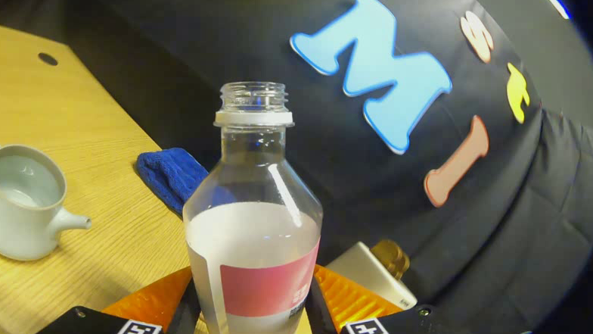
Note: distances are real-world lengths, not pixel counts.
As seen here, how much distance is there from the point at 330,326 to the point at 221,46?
0.480 meters

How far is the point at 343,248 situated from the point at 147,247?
45.0 centimetres

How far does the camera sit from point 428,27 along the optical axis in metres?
0.483

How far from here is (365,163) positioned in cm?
50.1

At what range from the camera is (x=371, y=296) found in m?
0.095

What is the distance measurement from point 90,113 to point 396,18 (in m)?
0.716

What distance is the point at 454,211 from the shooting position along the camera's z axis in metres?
0.596

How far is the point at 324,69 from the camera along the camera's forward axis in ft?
1.420

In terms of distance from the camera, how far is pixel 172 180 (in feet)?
1.057

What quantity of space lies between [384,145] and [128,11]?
0.670 m

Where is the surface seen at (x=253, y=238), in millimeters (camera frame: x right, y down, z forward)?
(-14, 27, 78)

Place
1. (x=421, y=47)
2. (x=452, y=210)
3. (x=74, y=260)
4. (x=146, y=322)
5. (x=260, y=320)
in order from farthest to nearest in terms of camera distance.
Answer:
(x=452, y=210)
(x=421, y=47)
(x=74, y=260)
(x=260, y=320)
(x=146, y=322)

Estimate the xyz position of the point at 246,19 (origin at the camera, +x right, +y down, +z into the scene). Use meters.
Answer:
(-0.081, -0.328, 0.384)

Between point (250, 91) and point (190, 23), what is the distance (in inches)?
17.64

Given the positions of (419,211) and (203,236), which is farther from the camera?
(419,211)

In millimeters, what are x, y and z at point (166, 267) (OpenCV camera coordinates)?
(-136, 127, 214)

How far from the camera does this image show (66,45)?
0.329 m

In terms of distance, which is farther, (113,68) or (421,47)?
(421,47)

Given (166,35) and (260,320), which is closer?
(260,320)

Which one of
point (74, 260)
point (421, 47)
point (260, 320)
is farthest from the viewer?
point (421, 47)

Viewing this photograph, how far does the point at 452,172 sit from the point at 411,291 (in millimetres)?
444

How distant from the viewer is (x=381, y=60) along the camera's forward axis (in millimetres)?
456

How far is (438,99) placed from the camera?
514 millimetres
